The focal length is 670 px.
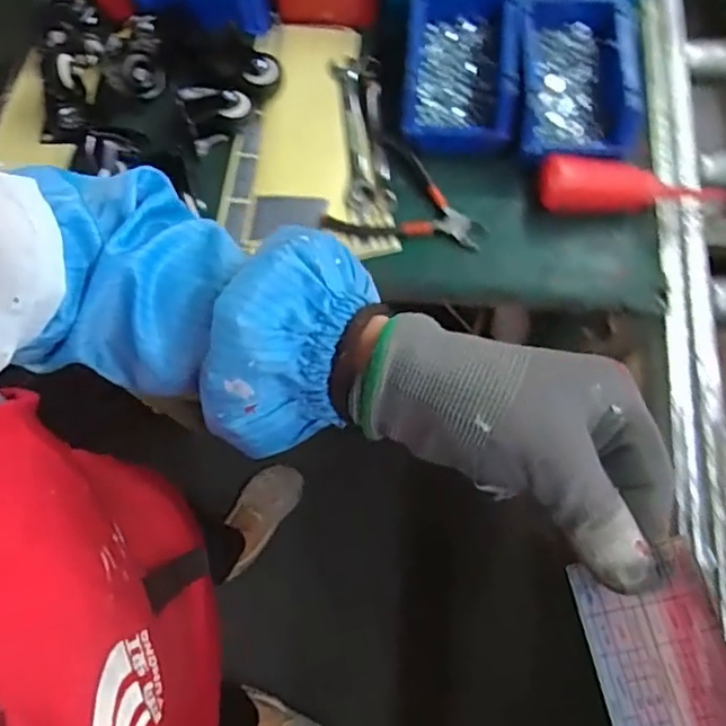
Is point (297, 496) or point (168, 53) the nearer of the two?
point (168, 53)

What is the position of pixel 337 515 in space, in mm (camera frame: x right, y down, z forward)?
(-47, 281, 1255)

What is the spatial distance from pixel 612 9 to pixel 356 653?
3.471 ft

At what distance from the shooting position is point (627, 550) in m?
0.251

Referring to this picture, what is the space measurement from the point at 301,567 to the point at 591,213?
86.2cm

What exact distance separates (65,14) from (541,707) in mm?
1200

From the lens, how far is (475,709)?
1.163m

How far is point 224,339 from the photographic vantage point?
278 mm

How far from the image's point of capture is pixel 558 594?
1161mm

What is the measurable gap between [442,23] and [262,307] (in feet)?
1.698

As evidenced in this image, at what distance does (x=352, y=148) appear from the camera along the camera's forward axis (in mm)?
660

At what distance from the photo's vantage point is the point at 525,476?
0.835ft

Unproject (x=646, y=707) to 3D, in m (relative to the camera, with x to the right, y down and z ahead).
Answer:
(0.103, 0.124, 0.250)

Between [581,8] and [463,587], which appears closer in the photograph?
[581,8]

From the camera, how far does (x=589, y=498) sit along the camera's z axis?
0.249 m

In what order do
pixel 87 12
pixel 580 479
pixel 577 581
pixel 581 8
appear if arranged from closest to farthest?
pixel 580 479 < pixel 577 581 < pixel 581 8 < pixel 87 12

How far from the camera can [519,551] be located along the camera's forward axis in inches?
47.23

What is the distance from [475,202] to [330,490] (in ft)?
2.445

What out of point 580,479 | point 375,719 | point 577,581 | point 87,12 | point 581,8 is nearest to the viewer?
point 580,479

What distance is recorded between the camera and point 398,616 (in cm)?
121.6

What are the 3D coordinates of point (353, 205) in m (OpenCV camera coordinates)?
(-0.009, -0.154, 0.646)

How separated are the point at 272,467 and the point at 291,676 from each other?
360 mm
